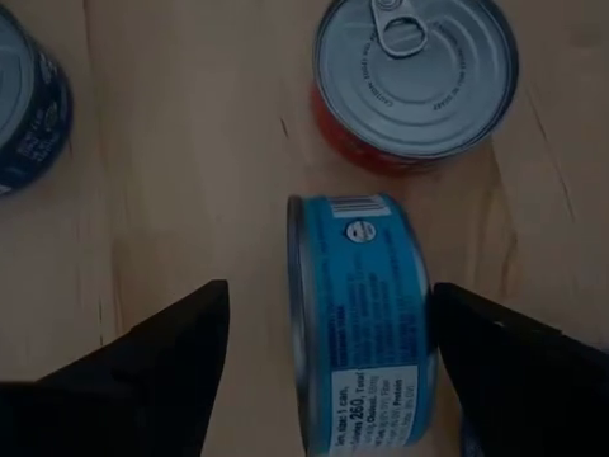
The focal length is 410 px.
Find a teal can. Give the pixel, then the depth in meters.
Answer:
(363, 319), 0.107 meters

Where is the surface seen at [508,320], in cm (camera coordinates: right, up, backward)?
(4.1, -1.8, -8.3)

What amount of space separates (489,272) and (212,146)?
0.14 m

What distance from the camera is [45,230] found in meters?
0.18

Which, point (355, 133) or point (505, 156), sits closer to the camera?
point (355, 133)

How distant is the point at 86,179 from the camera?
18.4 centimetres

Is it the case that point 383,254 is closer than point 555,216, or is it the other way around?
point 383,254

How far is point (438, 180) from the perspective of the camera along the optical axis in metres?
0.19

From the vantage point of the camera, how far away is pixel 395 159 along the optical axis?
0.17 meters

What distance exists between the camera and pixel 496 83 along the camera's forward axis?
0.16 meters

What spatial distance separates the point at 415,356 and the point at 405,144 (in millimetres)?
88

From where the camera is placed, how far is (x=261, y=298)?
0.18m

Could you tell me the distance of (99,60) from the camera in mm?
191

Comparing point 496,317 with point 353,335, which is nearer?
point 496,317

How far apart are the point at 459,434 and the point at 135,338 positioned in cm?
16.5

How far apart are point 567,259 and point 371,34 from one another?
133 mm

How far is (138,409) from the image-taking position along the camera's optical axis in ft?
0.19

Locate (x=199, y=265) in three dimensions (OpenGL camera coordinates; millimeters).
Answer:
(-46, -17, -181)
